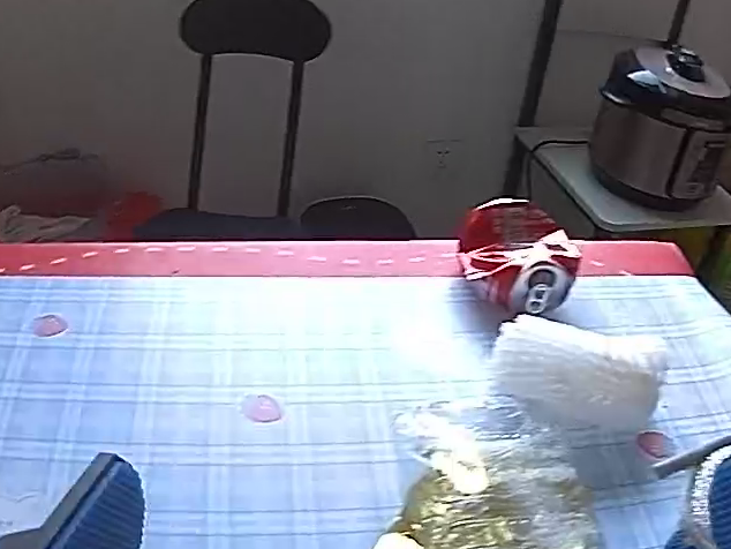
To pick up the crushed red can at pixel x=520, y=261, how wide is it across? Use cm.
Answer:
about 10.3 cm
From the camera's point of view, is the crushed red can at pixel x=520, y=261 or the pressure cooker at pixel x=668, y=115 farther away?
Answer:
the pressure cooker
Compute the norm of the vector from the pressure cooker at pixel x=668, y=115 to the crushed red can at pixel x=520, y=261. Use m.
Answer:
about 0.801 m
